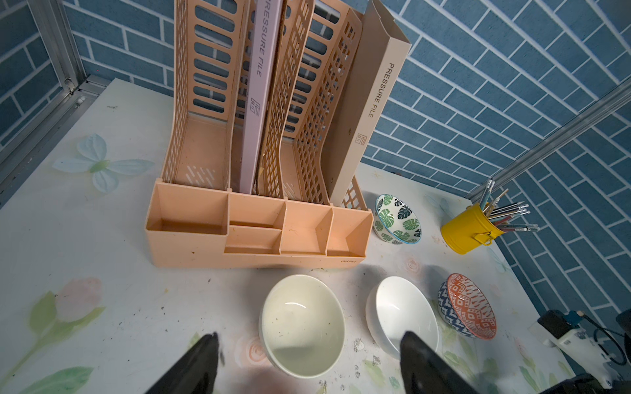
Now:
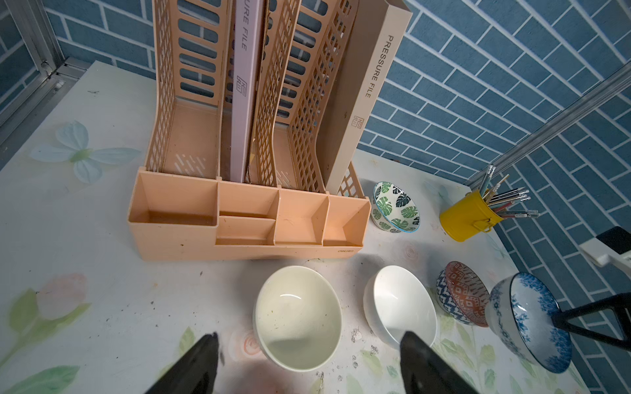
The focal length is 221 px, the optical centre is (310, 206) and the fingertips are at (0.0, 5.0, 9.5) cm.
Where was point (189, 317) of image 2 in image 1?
[197, 323]
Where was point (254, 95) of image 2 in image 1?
[265, 114]
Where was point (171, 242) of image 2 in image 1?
[183, 250]
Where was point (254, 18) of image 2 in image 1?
[270, 49]
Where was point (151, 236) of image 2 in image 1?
[165, 243]
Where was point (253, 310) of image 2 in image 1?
[259, 318]
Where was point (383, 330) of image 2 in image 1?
[385, 340]
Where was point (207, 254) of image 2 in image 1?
[216, 262]
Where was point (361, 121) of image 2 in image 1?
[364, 138]
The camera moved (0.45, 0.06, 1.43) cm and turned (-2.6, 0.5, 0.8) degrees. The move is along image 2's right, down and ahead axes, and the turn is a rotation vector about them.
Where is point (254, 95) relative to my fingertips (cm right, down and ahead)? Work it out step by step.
In image 1: (265, 114)
Lens distortion: small
Corrected for the turn = (265, 114) rotated by (2.6, -0.5, -0.8) degrees = (261, 102)
Shift in x = 261 − 254 = 7 px, too small to triangulate
Depth ≈ 21.8 cm
Right of the camera ≈ -5.5 cm
Down from the camera ≈ -10.3 cm
Offset = (right, down, depth) − fingertips = (-5.5, -10.3, 21.8) − (0.0, 5.0, 9.5) = (-5.5, -15.3, 12.3) cm
If I closed now, would that point be between the fingertips? no
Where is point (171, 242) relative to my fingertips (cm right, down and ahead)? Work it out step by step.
In image 1: (183, 250)
Lens distortion: small
Corrected for the turn = (183, 250) rotated by (2.6, -0.5, -0.8) degrees = (182, 242)
Shift in x = 182 − 171 = 11 px
Pixels from centre = 182 − 310 = -128 px
Depth = (focal length × move right − pixels from centre × move ahead) / shift = (221 × 0.45 − (-128) × 1.43) / 11 = (99.45 − (-183.04)) / 11 = 282.49 / 11 = 25.7 cm
Right of the camera ≈ -16.1 cm
Down from the camera ≈ 3.9 cm
Offset = (right, down, depth) − fingertips = (-16.1, 3.9, 25.7) − (0.0, 5.0, 9.5) = (-16.1, -1.1, 16.2) cm
If I closed now, would that point be between the fingertips? no
